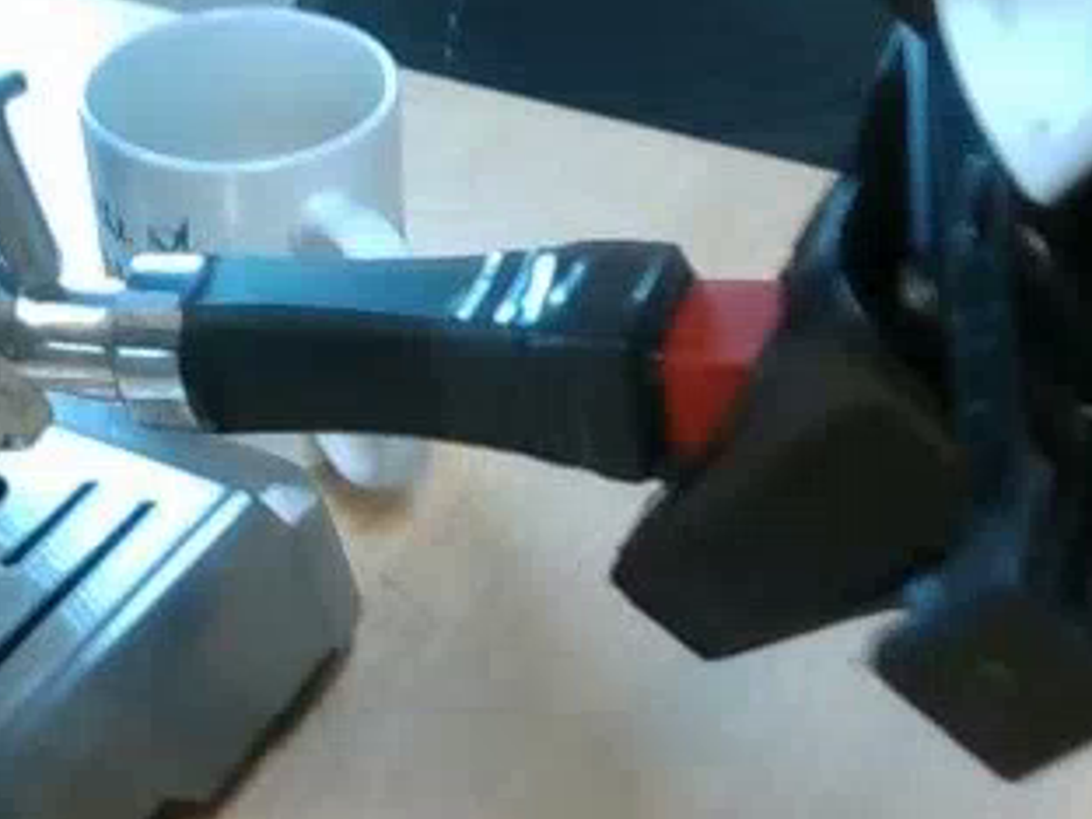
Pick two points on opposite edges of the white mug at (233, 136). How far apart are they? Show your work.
Actual span ≈ 7.6 cm
Opposite edges: (86, 145), (397, 128)
Span in pixels = sqrt((397 - 86)^2 + (145 - 128)^2) = 311 px
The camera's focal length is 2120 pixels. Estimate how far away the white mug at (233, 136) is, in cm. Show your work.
Distance = focal length * actual span / span in pixels = 2120 * 7.6 / 311 = 51.8 cm
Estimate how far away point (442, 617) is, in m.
0.53
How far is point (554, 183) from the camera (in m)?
0.68
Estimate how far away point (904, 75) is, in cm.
25.2
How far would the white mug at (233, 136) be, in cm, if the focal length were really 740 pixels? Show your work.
Distance = focal length * actual span / span in pixels = 740 * 7.6 / 311 = 18.1 cm
